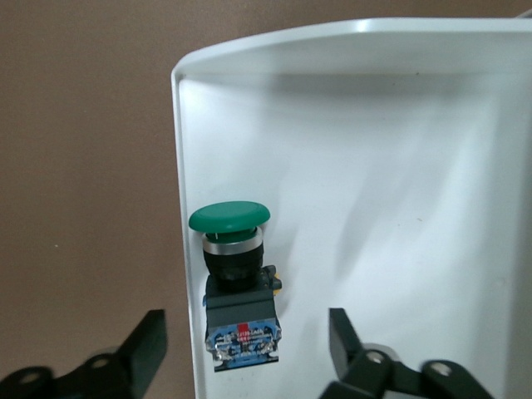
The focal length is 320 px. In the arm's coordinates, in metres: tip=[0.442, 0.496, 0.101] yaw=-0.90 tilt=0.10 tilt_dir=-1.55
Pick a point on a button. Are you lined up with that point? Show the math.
Button: at (237, 283)
Spot straight below the gripper: (246, 302)
Offset right in the picture ≈ -0.005 m
Offset up in the picture ≈ 0.009 m
Picture right, in the arm's axes = (cos(yaw), sin(yaw)) = (cos(-0.90), sin(-0.90)) = (0.622, -0.783)
Picture up, in the arm's axes = (-sin(yaw), cos(yaw)) = (0.783, 0.622)
Move = offset right × picture right + offset up × picture up = -0.005 × (0.622, -0.783) + 0.009 × (0.783, 0.622) = (0.004, 0.010) m
Goal = tip + move = (0.442, 0.496) + (0.004, 0.010) = (0.446, 0.506) m
Distance to move = √(0.004² + 0.010²) = 0.011 m
Lined up (within 0.02 m)? 0.011 < 0.02, so yes
